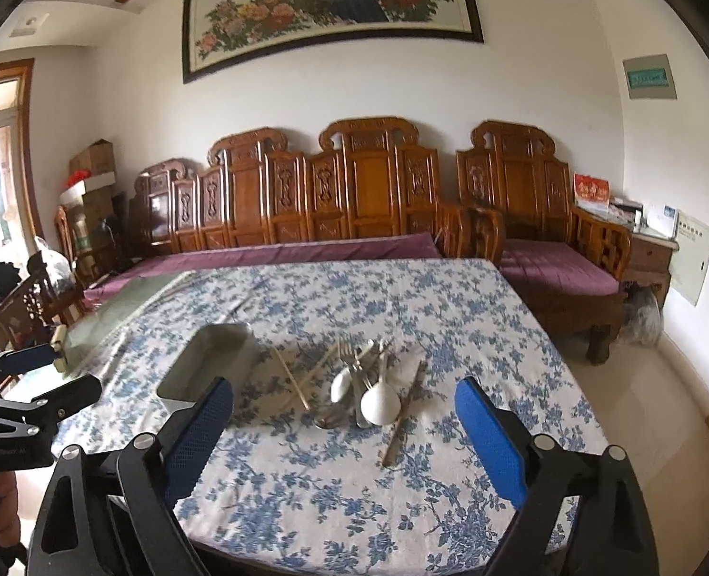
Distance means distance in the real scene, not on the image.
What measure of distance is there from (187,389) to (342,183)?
1285mm

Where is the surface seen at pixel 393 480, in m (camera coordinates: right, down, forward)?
(0.047, 0.223, 0.286)

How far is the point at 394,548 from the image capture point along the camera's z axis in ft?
0.676

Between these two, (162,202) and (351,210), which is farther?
(162,202)

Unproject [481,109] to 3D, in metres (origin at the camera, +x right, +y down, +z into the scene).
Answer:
(0.694, -0.978, 1.273)

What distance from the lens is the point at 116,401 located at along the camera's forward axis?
15.31 inches

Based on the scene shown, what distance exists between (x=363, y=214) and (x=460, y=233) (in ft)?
2.196

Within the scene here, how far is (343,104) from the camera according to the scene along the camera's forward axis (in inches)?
53.70

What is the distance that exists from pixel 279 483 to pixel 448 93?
5.646 feet

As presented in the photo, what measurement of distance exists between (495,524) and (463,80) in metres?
1.768

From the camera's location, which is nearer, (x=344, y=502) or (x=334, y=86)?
(x=344, y=502)

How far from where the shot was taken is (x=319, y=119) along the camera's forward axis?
1.414m

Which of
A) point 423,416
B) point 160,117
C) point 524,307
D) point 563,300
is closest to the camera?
point 423,416

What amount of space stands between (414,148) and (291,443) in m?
1.441

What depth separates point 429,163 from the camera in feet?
4.547

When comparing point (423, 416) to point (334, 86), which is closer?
point (423, 416)

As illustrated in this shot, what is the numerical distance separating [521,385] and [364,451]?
26.8cm

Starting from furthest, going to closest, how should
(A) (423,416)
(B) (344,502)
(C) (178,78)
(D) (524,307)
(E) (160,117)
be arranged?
(E) (160,117) > (C) (178,78) > (D) (524,307) > (A) (423,416) > (B) (344,502)

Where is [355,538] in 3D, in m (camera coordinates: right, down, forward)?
(0.004, 0.257, 0.221)

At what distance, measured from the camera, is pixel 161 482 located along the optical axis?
5.3cm

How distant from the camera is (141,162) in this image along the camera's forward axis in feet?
5.139

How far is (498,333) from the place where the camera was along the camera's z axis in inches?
20.60

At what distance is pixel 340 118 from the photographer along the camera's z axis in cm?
140.2
